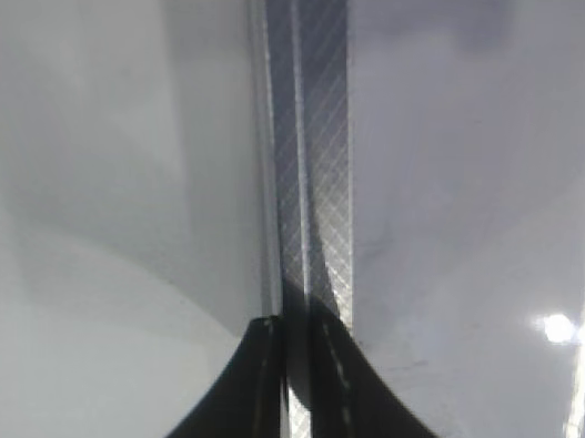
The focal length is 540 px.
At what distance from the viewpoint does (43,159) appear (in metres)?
0.10

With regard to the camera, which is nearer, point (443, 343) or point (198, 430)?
point (198, 430)

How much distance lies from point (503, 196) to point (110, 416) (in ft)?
0.32

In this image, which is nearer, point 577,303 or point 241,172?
point 241,172

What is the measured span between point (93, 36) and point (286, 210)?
4.6cm

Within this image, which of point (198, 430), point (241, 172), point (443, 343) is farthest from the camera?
point (443, 343)

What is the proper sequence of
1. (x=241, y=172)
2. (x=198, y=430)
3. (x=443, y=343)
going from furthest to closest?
(x=443, y=343) → (x=241, y=172) → (x=198, y=430)

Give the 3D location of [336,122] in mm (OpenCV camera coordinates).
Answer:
(8, -18, 101)

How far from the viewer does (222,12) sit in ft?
0.30

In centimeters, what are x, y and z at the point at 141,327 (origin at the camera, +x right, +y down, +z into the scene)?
(-3.1, 2.2, 11.3)

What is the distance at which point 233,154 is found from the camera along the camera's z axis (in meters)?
0.10

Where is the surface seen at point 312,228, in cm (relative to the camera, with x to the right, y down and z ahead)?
(0.4, 0.2, 10.7)

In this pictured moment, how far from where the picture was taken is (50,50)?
0.298 feet

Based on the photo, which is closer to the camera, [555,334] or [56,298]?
[56,298]

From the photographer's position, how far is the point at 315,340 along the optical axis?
0.344 feet

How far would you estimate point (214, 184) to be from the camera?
4.09 inches

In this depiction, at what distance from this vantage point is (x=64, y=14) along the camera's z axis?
89mm

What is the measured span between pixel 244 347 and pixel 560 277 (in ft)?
0.24

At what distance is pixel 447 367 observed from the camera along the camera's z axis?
12.9cm

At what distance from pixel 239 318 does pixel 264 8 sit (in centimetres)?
6.2

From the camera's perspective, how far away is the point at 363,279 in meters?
0.11
